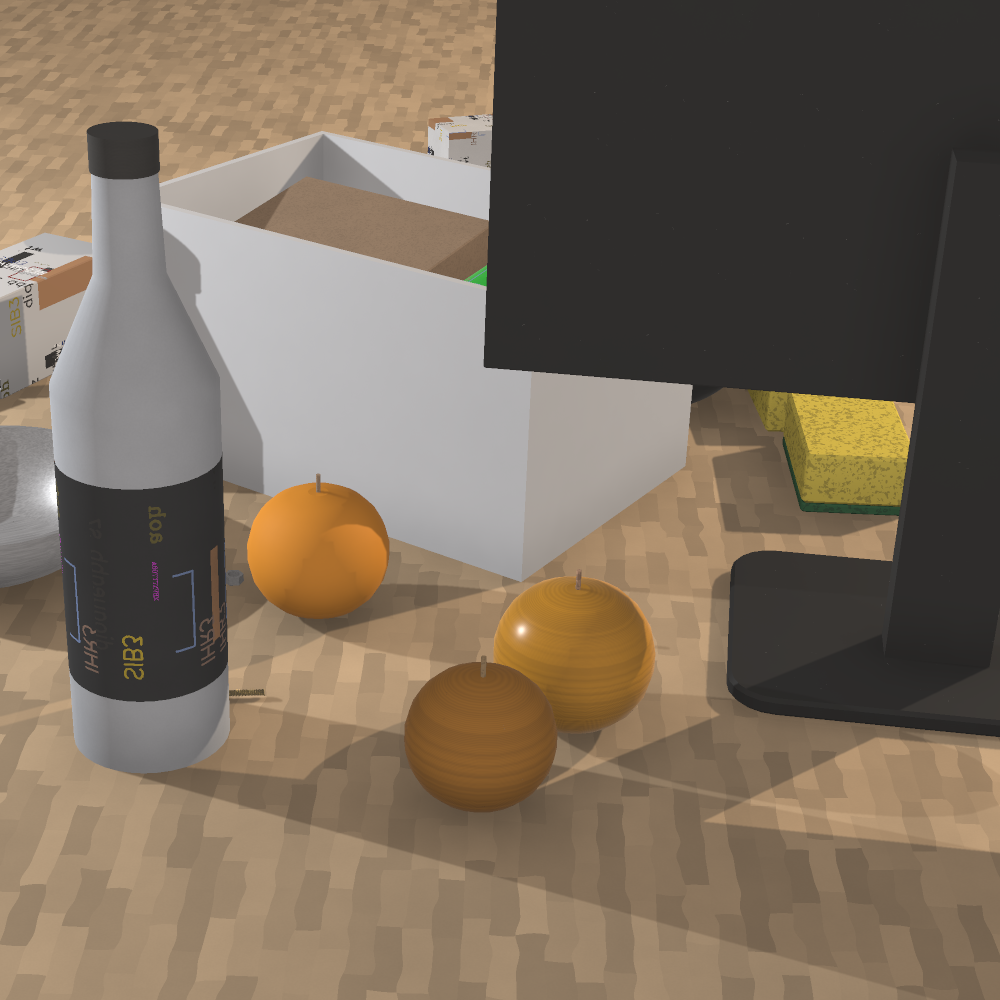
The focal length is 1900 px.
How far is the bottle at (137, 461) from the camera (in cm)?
89.0
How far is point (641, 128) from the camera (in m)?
0.929
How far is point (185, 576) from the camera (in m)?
0.866
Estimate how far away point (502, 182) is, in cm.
95.0
